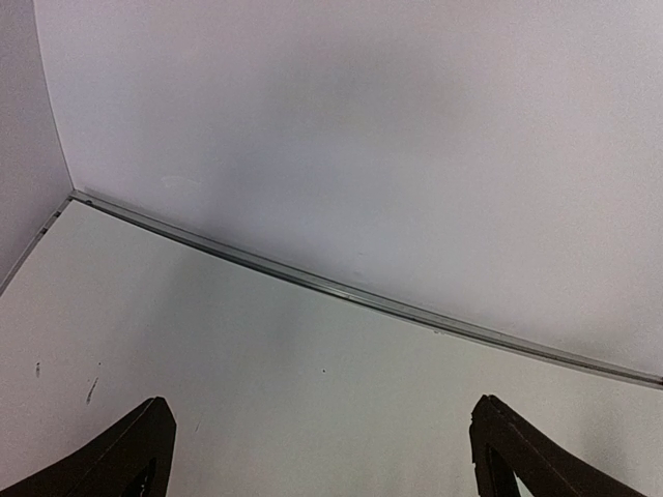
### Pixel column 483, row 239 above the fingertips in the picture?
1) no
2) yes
2

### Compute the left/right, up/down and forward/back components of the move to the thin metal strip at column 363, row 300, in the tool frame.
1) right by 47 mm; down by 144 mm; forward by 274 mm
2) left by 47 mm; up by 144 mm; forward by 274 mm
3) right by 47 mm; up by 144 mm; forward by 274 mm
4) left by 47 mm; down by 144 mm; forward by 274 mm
1

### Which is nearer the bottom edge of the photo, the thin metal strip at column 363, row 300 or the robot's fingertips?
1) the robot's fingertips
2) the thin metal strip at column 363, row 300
1

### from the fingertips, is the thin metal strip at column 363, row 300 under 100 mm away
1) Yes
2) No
2

